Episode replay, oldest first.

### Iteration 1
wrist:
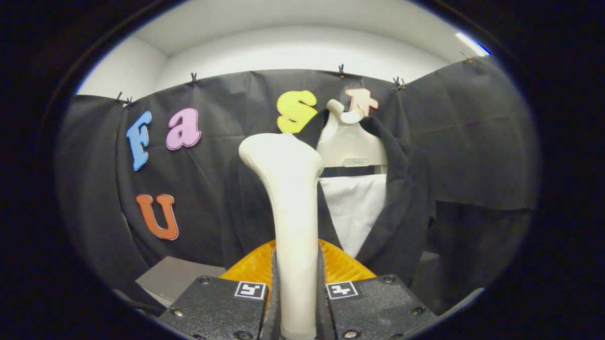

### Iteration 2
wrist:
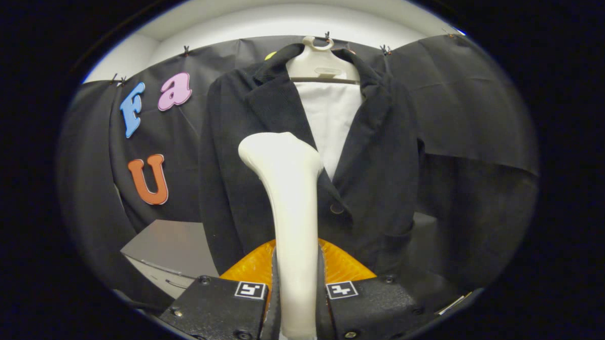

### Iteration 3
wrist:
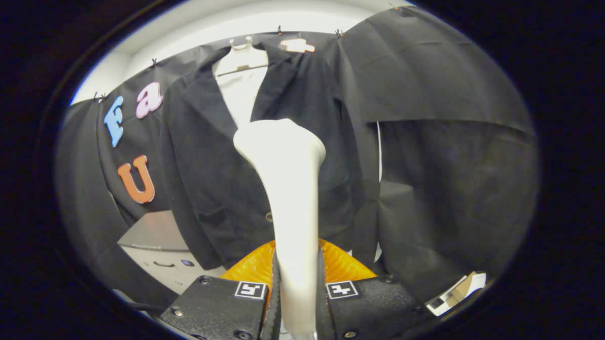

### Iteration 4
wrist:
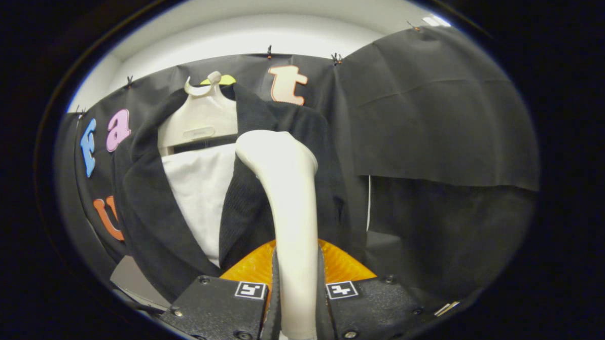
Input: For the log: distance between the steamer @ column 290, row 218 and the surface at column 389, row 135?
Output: 57.4 centimetres
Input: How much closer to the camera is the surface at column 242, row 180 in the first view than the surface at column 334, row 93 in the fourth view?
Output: 54.3 centimetres
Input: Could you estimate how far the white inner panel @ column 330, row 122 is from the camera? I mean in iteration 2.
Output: 22.9 centimetres
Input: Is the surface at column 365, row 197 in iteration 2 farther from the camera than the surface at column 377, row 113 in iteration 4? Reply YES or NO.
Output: NO
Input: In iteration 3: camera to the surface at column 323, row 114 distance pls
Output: 29.6 centimetres
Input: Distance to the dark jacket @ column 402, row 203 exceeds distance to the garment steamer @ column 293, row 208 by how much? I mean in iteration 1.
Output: 9.0 centimetres
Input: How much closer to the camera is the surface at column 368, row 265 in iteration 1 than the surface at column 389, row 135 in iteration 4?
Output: 33.7 centimetres
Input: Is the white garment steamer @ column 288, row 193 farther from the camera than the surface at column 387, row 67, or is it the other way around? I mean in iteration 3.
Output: the surface at column 387, row 67
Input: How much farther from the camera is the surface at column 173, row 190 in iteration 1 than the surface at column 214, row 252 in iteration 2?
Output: 35.1 centimetres
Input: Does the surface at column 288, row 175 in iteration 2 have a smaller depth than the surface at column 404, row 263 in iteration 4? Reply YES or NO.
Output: YES
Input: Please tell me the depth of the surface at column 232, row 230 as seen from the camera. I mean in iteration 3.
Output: 27.5 centimetres
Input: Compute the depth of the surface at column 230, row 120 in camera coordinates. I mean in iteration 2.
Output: 20.1 centimetres
